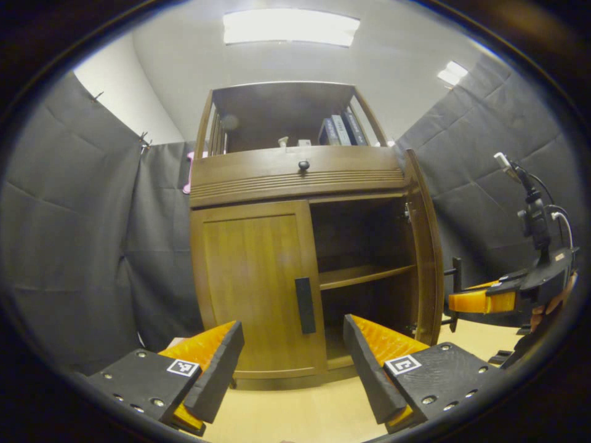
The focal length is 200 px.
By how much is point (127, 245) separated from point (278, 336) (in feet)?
3.15

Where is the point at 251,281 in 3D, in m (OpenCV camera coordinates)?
(-0.097, 0.151, 0.411)

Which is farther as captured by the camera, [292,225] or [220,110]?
[220,110]

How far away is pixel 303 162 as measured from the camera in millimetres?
471

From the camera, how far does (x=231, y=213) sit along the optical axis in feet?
1.44

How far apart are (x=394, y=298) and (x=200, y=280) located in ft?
2.01

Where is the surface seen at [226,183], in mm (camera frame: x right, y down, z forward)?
(-170, -109, 461)

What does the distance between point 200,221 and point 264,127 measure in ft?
2.48

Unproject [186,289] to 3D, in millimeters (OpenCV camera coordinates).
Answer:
(-573, 409, 875)

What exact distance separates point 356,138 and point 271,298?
69.5 cm

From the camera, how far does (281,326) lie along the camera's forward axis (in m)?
0.40

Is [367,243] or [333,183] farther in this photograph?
[367,243]

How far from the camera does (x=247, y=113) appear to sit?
80.6 cm

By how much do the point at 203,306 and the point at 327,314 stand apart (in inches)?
22.34

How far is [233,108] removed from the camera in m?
0.76

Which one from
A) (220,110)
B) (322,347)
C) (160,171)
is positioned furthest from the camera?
(160,171)

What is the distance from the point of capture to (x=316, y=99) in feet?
2.47

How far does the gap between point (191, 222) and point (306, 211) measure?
0.900 ft

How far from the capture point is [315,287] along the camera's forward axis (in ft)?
1.37

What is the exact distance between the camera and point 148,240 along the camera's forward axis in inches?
33.77

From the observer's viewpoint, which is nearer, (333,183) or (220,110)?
(333,183)

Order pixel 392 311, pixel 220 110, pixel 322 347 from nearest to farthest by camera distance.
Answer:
pixel 322 347, pixel 392 311, pixel 220 110

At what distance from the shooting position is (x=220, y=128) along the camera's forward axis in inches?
31.44
